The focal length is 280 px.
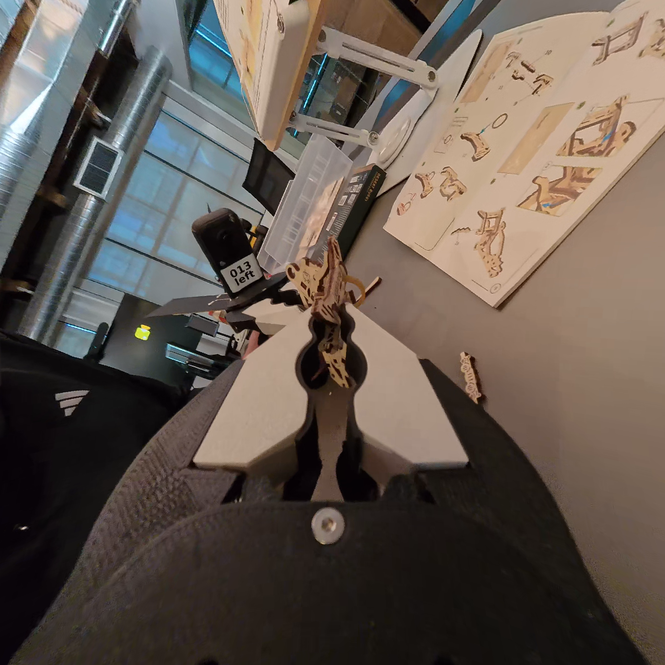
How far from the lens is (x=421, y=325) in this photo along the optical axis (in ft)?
0.678

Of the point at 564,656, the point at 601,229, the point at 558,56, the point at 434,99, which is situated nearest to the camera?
the point at 564,656

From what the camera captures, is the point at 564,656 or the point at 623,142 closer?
the point at 564,656

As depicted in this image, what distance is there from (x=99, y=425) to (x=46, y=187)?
4840mm

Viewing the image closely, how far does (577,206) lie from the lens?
13.5 centimetres

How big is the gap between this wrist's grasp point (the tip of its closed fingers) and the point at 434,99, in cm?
34.7

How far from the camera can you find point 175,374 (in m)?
3.606

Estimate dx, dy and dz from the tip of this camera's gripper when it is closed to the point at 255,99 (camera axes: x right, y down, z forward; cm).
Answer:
(-11.7, -33.9, 27.1)

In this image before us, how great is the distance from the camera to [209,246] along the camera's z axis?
10.48 inches

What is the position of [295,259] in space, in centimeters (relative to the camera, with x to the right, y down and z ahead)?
(-8.1, -16.2, 61.6)

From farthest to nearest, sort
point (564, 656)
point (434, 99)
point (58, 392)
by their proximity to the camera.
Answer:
point (434, 99) > point (58, 392) > point (564, 656)

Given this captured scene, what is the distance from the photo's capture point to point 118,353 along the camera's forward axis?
3.388 meters

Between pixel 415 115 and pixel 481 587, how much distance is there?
1.529ft

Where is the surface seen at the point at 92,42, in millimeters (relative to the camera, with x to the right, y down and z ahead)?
(-2271, -2750, 2645)

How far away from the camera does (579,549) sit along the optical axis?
0.302ft

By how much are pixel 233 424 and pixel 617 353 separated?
5.30 inches

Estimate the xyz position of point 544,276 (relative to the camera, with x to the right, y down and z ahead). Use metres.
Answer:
(0.105, -0.028, 0.138)

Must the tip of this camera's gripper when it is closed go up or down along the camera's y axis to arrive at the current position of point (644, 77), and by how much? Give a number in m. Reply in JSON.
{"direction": "up", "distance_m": 0.103}

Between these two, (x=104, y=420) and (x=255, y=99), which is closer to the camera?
(x=104, y=420)

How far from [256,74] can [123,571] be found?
20.68 inches

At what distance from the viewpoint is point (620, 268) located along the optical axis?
0.366 ft

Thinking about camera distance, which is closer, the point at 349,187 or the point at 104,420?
the point at 104,420

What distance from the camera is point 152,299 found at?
4693 mm

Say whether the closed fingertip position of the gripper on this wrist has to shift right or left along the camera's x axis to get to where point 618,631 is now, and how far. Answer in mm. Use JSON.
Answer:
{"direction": "right", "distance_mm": 42}

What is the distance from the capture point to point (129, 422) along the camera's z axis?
1.065 ft

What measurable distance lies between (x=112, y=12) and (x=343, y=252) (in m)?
4.460

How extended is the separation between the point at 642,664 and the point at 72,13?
4336 mm
